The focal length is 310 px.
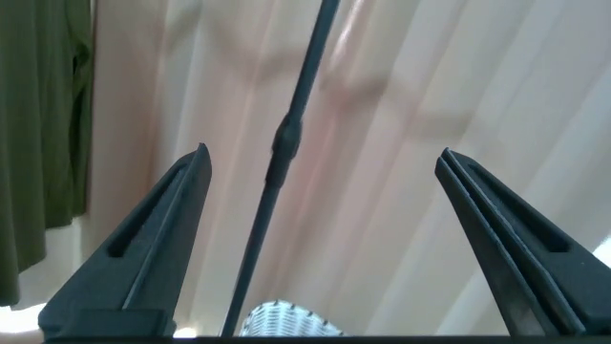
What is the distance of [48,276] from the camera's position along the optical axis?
718mm

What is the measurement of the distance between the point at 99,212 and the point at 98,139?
0.170 m

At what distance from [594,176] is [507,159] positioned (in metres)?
0.170

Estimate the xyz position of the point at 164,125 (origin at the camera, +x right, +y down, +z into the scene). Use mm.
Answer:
(-255, -88, 578)

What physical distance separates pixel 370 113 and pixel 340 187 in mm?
167

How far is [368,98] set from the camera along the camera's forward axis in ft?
1.854

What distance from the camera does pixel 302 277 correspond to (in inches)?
30.22

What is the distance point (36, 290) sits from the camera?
73.3cm

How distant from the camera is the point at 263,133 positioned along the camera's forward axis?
0.587 m

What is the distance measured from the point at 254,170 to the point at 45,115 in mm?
352

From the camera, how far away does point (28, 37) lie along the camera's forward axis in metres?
0.449

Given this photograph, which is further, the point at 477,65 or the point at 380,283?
the point at 380,283

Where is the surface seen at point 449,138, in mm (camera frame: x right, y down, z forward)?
(288, -69, 610)

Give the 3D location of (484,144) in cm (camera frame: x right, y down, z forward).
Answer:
(36.5, -5.7, 62.0)

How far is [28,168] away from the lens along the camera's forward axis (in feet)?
1.463

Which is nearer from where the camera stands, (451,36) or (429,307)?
(451,36)

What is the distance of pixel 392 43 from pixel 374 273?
0.535 metres

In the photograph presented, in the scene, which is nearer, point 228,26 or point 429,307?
point 228,26

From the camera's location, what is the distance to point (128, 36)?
498 millimetres

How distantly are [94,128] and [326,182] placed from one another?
451mm

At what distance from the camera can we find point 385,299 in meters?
0.823
